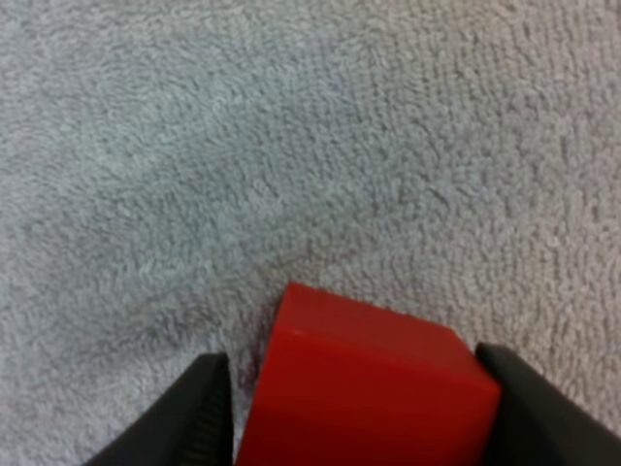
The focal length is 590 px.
is the spot at (480, 183) further away than 6 centimetres from cam
(yes/no) Yes
the depth at the spot at (579, 349)? Roughly is fine. Say it as you would aloud. Fourteen centimetres
Is the spot at (123, 441) set back farther from the camera than the spot at (77, 147)? (yes/no) No
depth from camera for the spot at (111, 173)
Roughly is fine. Say it as you would aloud. Thirteen centimetres
